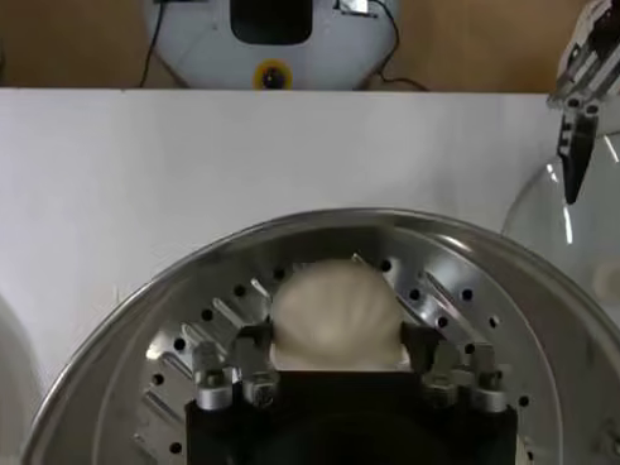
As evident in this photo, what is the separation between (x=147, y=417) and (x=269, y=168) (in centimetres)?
22.5

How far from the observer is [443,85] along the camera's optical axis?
3.608 ft

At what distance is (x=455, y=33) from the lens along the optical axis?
3.614ft

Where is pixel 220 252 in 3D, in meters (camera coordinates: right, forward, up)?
(-0.035, 0.167, -0.008)

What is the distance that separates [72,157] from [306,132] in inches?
8.06

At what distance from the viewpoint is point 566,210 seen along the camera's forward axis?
404 mm

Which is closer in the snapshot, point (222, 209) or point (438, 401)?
point (438, 401)

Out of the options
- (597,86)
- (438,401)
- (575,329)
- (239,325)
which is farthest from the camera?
(597,86)

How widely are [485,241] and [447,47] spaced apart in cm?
108.7

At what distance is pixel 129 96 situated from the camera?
36.8cm

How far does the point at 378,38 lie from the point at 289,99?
1.992ft

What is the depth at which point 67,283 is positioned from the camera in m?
0.367

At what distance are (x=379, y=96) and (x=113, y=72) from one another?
35.04 inches

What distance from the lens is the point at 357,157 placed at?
38.7 centimetres

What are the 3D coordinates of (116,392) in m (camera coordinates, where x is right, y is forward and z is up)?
(-0.103, 0.223, -0.085)

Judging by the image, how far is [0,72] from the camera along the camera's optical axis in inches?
39.89

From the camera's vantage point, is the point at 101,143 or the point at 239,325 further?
the point at 101,143

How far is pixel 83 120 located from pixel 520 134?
0.402 m

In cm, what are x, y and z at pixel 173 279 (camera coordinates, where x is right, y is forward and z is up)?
(-5.4, 16.6, -1.9)

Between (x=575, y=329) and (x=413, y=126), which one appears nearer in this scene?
(x=575, y=329)

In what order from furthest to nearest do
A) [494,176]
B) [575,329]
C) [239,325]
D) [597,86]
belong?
[494,176] > [597,86] > [239,325] > [575,329]

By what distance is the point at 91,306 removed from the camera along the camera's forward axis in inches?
14.54

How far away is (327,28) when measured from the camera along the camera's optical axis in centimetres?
87.4
